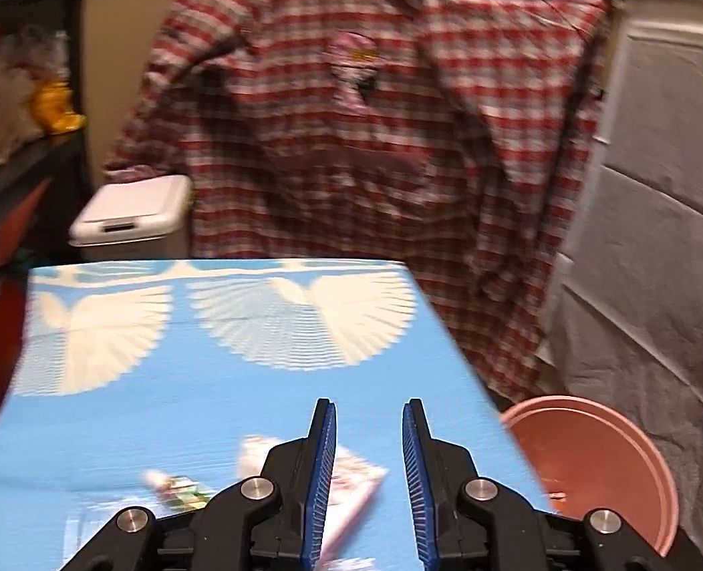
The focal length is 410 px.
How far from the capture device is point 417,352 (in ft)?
1.375

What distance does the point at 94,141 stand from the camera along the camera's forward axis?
66.8 centimetres

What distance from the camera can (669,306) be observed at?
38.3 cm

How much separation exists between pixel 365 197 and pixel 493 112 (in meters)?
0.285

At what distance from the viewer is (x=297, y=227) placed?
842mm

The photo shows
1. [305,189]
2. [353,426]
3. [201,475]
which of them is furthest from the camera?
[305,189]

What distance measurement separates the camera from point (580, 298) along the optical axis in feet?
1.741

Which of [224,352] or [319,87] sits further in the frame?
[319,87]

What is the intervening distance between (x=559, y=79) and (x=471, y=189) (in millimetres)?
225

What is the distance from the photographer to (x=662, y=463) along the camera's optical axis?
0.343 metres

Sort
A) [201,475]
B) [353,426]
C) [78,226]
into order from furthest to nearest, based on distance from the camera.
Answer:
[78,226] → [353,426] → [201,475]

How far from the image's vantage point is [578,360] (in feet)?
1.739

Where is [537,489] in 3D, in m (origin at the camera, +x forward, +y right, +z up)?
(0.278, 0.150, -0.164)

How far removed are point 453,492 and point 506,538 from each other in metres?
0.018

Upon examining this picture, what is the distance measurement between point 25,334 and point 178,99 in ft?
1.615

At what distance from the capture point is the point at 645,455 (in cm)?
36.9

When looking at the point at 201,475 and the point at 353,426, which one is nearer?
the point at 201,475

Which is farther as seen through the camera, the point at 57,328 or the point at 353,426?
the point at 57,328

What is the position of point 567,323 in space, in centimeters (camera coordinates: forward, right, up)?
(55.3, 32.1, -5.4)

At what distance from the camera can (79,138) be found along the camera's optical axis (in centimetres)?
62.8

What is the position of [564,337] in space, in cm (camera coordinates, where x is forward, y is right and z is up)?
(55.9, 32.1, -7.6)

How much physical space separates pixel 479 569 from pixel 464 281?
72.3cm

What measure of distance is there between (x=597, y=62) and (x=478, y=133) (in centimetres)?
22.4
